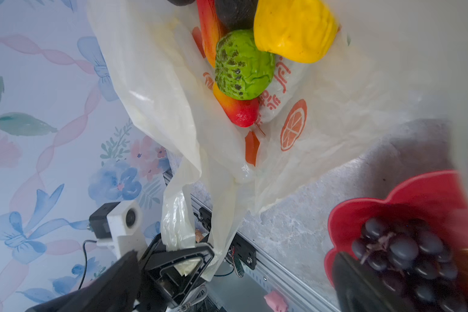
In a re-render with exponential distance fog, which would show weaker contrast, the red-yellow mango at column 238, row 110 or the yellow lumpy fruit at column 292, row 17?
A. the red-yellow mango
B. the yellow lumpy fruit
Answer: A. the red-yellow mango
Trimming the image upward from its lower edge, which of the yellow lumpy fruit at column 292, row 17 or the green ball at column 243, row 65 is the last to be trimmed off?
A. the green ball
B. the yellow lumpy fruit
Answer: B. the yellow lumpy fruit
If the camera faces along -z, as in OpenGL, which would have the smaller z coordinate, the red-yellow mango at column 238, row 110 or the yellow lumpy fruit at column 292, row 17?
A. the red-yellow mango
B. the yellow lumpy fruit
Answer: A. the red-yellow mango
